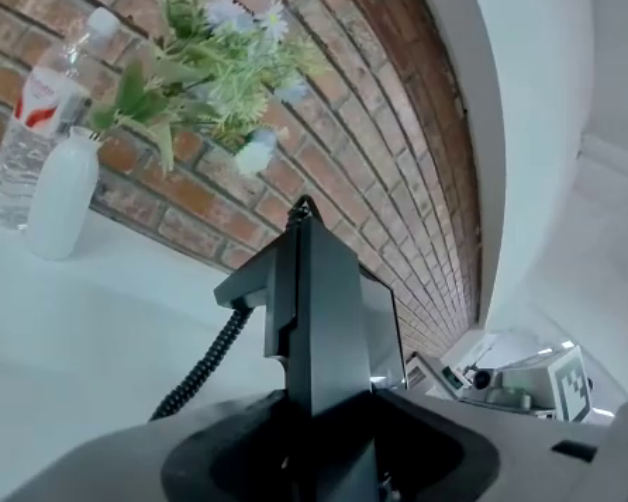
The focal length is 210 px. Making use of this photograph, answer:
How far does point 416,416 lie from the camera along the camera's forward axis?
67mm

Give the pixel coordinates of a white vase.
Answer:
(61, 198)

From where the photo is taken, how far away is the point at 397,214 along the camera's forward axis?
57.4 cm

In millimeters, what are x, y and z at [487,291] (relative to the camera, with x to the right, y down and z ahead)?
(1229, 248, 1219)

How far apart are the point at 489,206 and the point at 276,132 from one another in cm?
81.1

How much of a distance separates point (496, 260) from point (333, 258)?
117.8cm

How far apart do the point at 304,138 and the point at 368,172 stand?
16.7 cm

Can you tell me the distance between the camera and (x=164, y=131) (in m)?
0.15

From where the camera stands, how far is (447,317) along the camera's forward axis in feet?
4.38

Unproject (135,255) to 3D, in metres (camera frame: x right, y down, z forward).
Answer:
(-0.263, -0.003, 0.269)

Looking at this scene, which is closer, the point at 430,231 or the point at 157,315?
the point at 157,315

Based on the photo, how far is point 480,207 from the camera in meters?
0.72

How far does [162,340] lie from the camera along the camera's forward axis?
0.642 feet

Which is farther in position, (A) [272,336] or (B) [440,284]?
(B) [440,284]

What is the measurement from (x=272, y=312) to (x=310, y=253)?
0.04 metres

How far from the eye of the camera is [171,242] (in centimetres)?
34.7

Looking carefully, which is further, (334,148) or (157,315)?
(334,148)

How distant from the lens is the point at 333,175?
1.421ft
